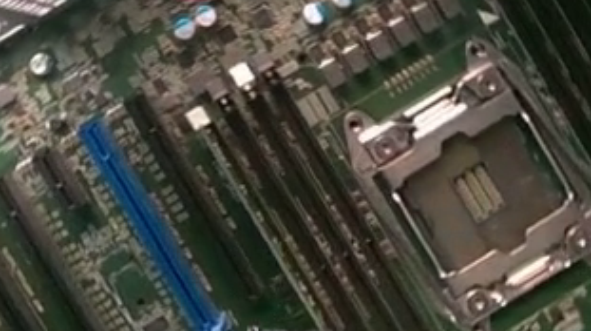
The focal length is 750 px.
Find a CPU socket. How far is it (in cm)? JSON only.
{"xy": [491, 202], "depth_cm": 29.4}
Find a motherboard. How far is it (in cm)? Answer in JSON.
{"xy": [409, 168], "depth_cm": 28.6}
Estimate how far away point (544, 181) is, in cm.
29.3
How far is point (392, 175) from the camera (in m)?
0.29
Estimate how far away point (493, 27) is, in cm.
29.6
